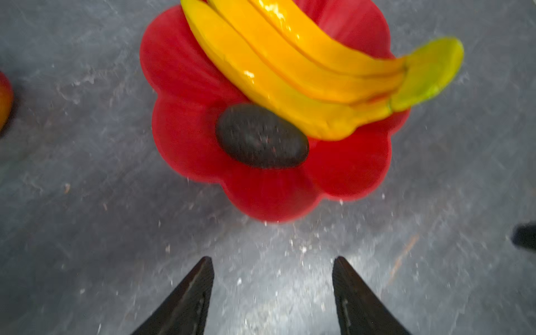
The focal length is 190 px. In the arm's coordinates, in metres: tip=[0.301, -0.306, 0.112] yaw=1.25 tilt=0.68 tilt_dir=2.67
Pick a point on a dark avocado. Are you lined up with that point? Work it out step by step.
Dark avocado: pixel (261, 140)
Where the gripper would land if it went straight down: (255, 237)
Error right in the picture ≈ 0.000 m
Error up in the picture ≈ 0.079 m
Picture right, in the arm's axes = (cos(yaw), sin(yaw)) = (cos(1.25), sin(1.25)) = (0.315, 0.949)
Picture up, in the arm's axes = (-sin(yaw), cos(yaw)) = (-0.949, 0.315)
Move = error right × picture right + error up × picture up = 0.000 × (0.315, 0.949) + 0.079 × (-0.949, 0.315) = (-0.075, 0.025) m
Goal = tip + move = (0.301, -0.306) + (-0.075, 0.025) = (0.226, -0.281) m
Distance to move = √((-0.075)² + 0.025²) = 0.079 m
Lined up (within 0.02 m)? 0.079 ≥ 0.02, so no
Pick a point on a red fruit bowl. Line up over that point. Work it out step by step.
Red fruit bowl: pixel (179, 73)
Where the gripper would land if it went straight down: (255, 237)
Error right in the picture ≈ -0.075 m
Error up in the picture ≈ 0.144 m
Picture right, in the arm's axes = (cos(yaw), sin(yaw)) = (cos(1.25), sin(1.25)) = (0.315, 0.949)
Picture up, in the arm's axes = (-sin(yaw), cos(yaw)) = (-0.949, 0.315)
Move = error right × picture right + error up × picture up = -0.075 × (0.315, 0.949) + 0.144 × (-0.949, 0.315) = (-0.160, -0.026) m
Goal = tip + move = (0.301, -0.306) + (-0.160, -0.026) = (0.141, -0.332) m
Distance to move = √((-0.160)² + (-0.026)²) = 0.162 m
Lined up before the move (within 0.02 m)? 0.162 ≥ 0.02, so no
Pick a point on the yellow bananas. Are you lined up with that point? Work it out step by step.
Yellow bananas: pixel (289, 66)
Where the gripper would land if it went straight down: (255, 237)
Error right in the picture ≈ 0.030 m
Error up in the picture ≈ 0.158 m
Picture right, in the arm's axes = (cos(yaw), sin(yaw)) = (cos(1.25), sin(1.25)) = (0.315, 0.949)
Picture up, in the arm's axes = (-sin(yaw), cos(yaw)) = (-0.949, 0.315)
Move = error right × picture right + error up × picture up = 0.030 × (0.315, 0.949) + 0.158 × (-0.949, 0.315) = (-0.140, 0.078) m
Goal = tip + move = (0.301, -0.306) + (-0.140, 0.078) = (0.161, -0.228) m
Distance to move = √((-0.140)² + 0.078²) = 0.160 m
Lined up (within 0.02 m)? 0.160 ≥ 0.02, so no
